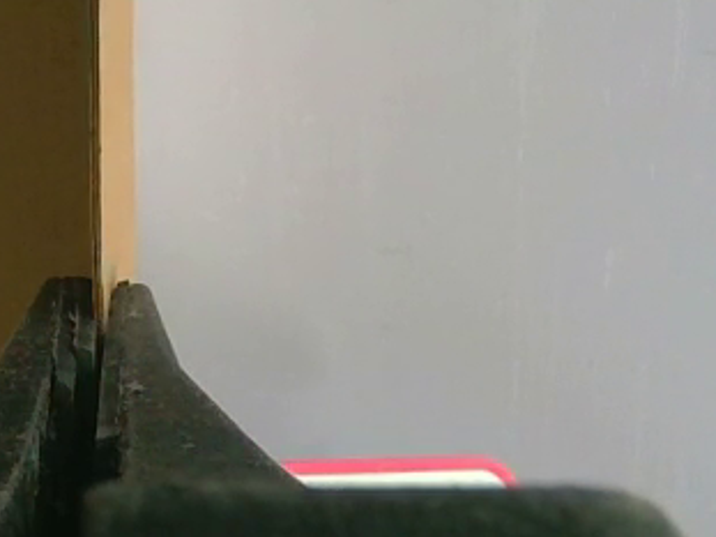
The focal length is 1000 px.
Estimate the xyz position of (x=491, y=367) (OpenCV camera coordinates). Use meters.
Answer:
(0.069, 0.053, 0.581)

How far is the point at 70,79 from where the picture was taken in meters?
0.18

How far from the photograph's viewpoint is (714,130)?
0.50 m

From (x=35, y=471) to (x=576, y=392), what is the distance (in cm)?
52.1

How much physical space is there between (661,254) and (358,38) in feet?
0.60

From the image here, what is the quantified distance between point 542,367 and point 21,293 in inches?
16.61

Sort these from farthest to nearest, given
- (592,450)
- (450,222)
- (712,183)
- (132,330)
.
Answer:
1. (592,450)
2. (450,222)
3. (712,183)
4. (132,330)

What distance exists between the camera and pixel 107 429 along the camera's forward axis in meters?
0.09

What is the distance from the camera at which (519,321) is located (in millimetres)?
566

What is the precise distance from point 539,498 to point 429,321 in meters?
0.54

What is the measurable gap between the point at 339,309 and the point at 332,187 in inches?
2.92

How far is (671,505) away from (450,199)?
20.4 cm

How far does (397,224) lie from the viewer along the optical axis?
1.827 feet

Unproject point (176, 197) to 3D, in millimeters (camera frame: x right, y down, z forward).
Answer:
(-106, -41, 576)

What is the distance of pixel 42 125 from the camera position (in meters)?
0.18

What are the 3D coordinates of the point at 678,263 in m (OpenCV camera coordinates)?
(0.152, -0.004, 0.534)

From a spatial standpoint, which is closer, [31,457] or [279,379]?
[31,457]

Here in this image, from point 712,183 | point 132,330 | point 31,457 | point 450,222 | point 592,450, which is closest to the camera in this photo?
point 31,457

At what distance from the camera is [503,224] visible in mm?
545

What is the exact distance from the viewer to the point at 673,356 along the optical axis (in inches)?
21.86

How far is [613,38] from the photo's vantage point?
49.3cm

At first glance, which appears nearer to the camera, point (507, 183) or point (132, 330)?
point (132, 330)

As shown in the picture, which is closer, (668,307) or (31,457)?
(31,457)
